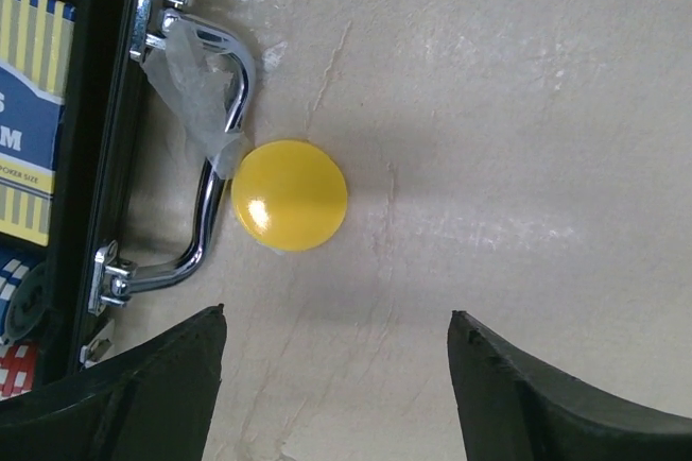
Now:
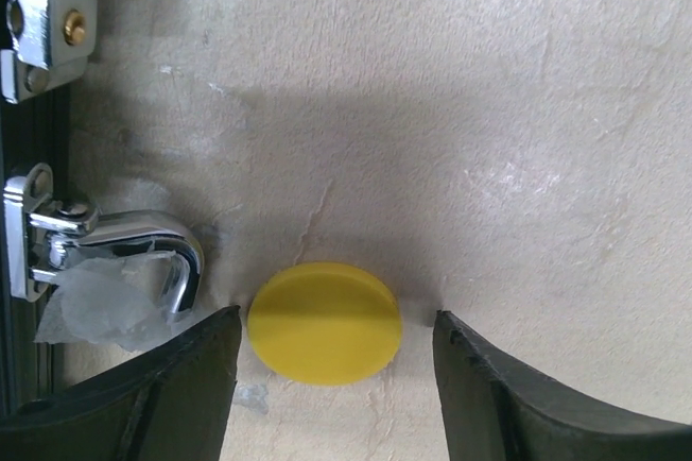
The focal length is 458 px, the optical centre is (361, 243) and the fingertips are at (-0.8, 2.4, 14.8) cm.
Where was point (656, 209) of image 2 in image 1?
[587, 55]
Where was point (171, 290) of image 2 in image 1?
[228, 104]
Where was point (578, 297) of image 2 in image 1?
[537, 137]
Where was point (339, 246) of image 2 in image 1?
[353, 81]
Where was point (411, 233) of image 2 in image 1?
[407, 70]
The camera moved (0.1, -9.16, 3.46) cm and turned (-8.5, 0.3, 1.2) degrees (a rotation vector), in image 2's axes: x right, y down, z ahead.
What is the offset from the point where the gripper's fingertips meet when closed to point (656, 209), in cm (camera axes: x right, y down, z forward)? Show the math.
In image 1: (587, 55)
Lens distortion: small
Corrected for the turn = (587, 55) rotated by (8.5, -0.3, -1.2) degrees = (596, -35)
Disparity in y = -35 - 209 = -244 px
Pixels from centre = -35 - 243 = -278 px
Depth = (focal length * move down - pixels from centre * move ahead) / disparity = (458 * (-9.16) - (-278) * 3.46) / (-244) = (-4195.28 - (-961.88)) / (-244) = -3233.4 / (-244) = 13.3 cm
Right of the camera = (x - centre x) * depth / focal length = (656 - 361) * 13.3 / 458 = 8.6 cm
Down from the camera = (y - centre y) * depth / focal length = (209 - 243) * 13.3 / 458 = -1.0 cm
From the fingertips = (right, down, depth) - fingertips = (8.6, -1.0, 13.3) - (-0.8, 2.4, 14.8) = (9.4, -3.4, -1.5) cm
Would the fingertips close on that exact spot? no
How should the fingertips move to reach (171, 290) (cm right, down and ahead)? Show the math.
In image 1: (228, 104)
Lens distortion: small
Corrected for the turn = (228, 104) rotated by (8.5, -0.3, -1.2) degrees = (214, 29)
Disparity in y = 29 - 290 = -261 px
Pixels from centre = 29 - 243 = -214 px
Depth = (focal length * move down - pixels from centre * move ahead) / disparity = (458 * (-9.16) - (-214) * 3.46) / (-261) = (-4195.28 - (-740.44)) / (-261) = -3454.84 / (-261) = 13.2 cm
Right of the camera = (x - centre x) * depth / focal length = (171 - 361) * 13.2 / 458 = -5.5 cm
Down from the camera = (y - centre y) * depth / focal length = (290 - 243) * 13.2 / 458 = 1.4 cm
From the fingertips = (right, down, depth) - fingertips = (-5.5, 1.4, 13.2) - (-0.8, 2.4, 14.8) = (-4.7, -1.0, -1.6) cm
Would the fingertips close on that exact spot? maybe
